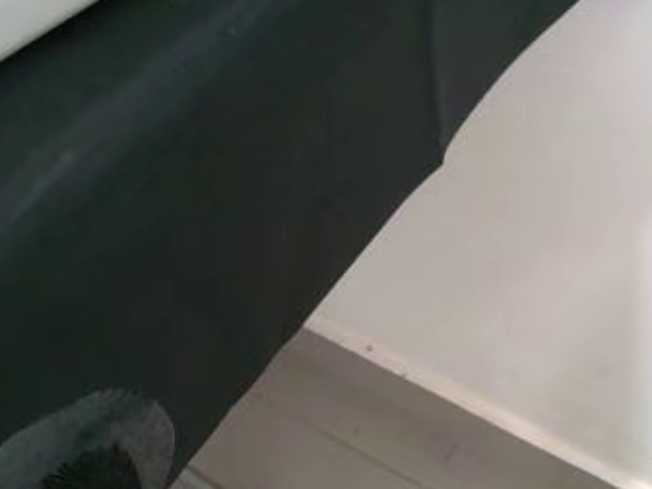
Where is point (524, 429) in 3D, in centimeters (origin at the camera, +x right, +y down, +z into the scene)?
(22.6, 21.0, 87.5)

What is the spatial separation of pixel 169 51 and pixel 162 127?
0.022 m

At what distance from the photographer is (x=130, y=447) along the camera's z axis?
89mm

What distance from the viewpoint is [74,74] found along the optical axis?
201 mm

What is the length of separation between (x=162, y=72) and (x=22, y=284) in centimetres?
6.4

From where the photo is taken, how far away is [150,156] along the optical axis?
0.644ft

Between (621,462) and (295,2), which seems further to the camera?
(621,462)

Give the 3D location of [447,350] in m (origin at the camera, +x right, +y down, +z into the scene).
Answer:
(0.133, 0.116, 0.857)

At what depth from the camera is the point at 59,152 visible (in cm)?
18.4

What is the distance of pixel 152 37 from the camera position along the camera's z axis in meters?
0.211

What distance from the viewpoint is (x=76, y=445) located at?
0.081 meters

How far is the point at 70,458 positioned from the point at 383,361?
0.872 metres

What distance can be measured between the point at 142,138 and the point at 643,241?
48.7 cm

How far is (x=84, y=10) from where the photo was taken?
0.219 m

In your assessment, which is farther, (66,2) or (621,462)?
(621,462)

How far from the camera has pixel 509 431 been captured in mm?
903
